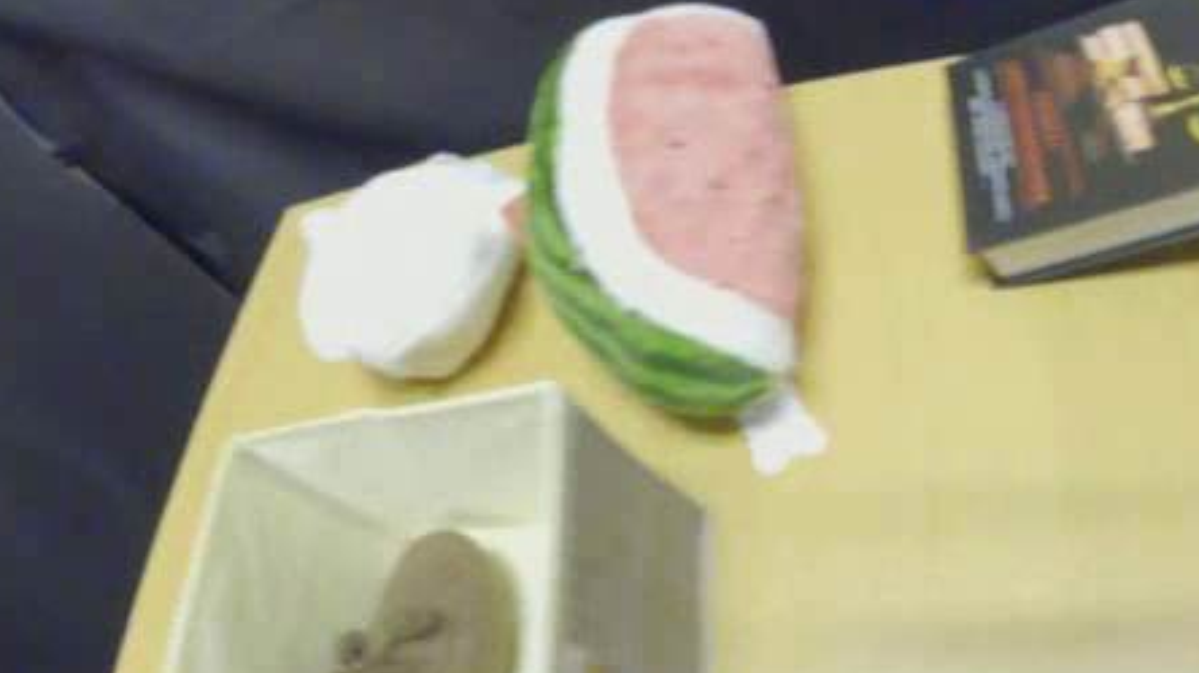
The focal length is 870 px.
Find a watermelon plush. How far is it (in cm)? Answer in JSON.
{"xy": [668, 209], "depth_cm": 42.0}
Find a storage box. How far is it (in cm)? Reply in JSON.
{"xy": [500, 466], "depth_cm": 39.8}
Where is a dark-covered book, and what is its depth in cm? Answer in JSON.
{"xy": [1194, 106], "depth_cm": 35.8}
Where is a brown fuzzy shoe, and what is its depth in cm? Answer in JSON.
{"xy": [428, 660], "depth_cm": 39.3}
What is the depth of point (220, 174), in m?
0.929
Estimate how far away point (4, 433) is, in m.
0.878
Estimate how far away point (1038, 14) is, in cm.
61.5
